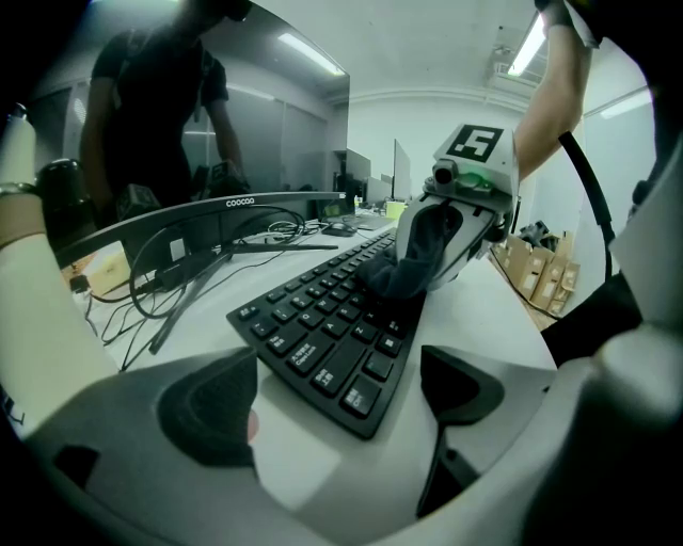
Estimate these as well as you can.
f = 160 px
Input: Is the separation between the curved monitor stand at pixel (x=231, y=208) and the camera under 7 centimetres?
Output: no
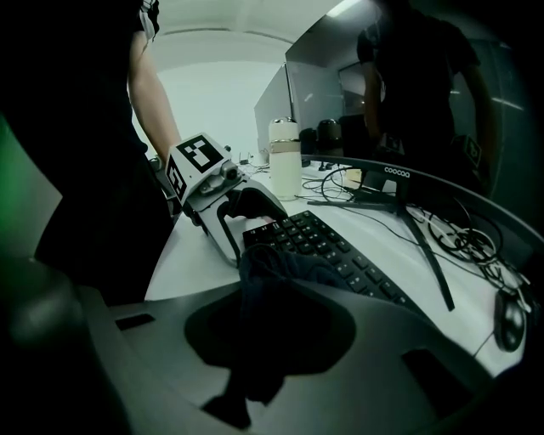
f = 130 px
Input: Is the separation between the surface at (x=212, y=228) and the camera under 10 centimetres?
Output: no
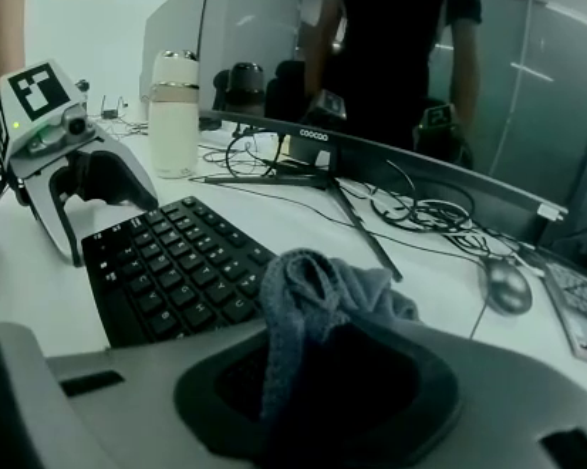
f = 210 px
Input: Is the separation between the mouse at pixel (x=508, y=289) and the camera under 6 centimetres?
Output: no
